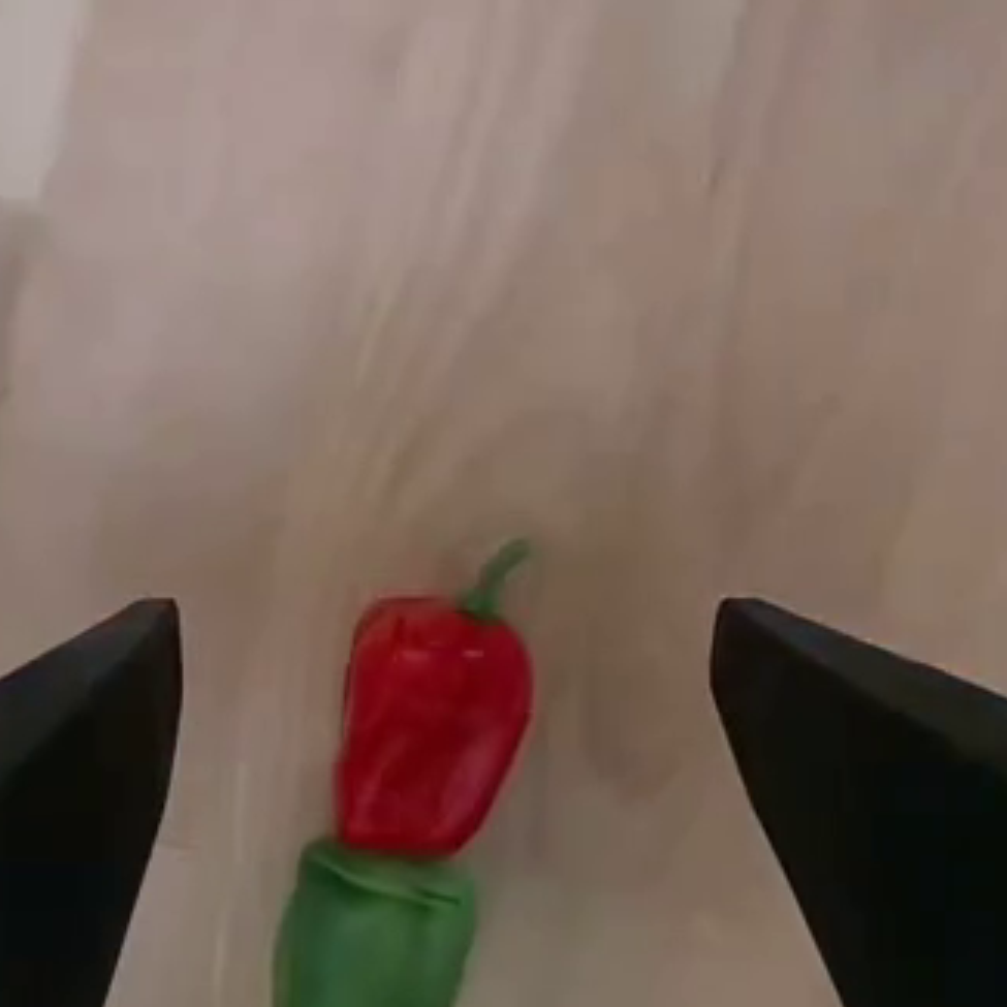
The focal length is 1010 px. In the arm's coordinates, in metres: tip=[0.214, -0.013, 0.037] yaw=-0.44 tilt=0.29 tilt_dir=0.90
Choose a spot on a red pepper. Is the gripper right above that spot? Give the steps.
Red pepper: pixel (438, 717)
Going straight down, the gripper lands at: (413, 604)
Error right in the image ≈ 0.004 m
Error up in the image ≈ -0.015 m
Image right, in the arm's axes = (cos(yaw), sin(yaw)) = (cos(-0.44), sin(-0.44)) = (0.905, -0.426)
Image up, in the arm's axes = (-sin(yaw), cos(yaw)) = (0.426, 0.905)
Move = error right × image right + error up × image up = 0.004 × (0.905, -0.426) + (-0.015) × (0.426, 0.905) = (-0.003, -0.015) m
New position = tip + move = (0.214, -0.013) + (-0.003, -0.015) = (0.211, -0.028) m
Length of the move = √((-0.003)² + (-0.015)²) = 0.015 m
Lined up (within 0.02 m)? 0.015 < 0.02, so yes
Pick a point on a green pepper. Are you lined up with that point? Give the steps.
Green pepper: pixel (376, 943)
Going straight down, the gripper lands at: (413, 604)
Error right in the image ≈ -0.005 m
Error up in the image ≈ -0.050 m
Image right, in the arm's axes = (cos(yaw), sin(yaw)) = (cos(-0.44), sin(-0.44)) = (0.905, -0.426)
Image up, in the arm's axes = (-sin(yaw), cos(yaw)) = (0.426, 0.905)
Move = error right × image right + error up × image up = -0.005 × (0.905, -0.426) + (-0.050) × (0.426, 0.905) = (-0.026, -0.043) m
New position = tip + move = (0.214, -0.013) + (-0.026, -0.043) = (0.188, -0.056) m
Length of the move = √((-0.026)² + (-0.043)²) = 0.050 m
Lined up (within 0.02 m)? 0.050 ≥ 0.02, so no
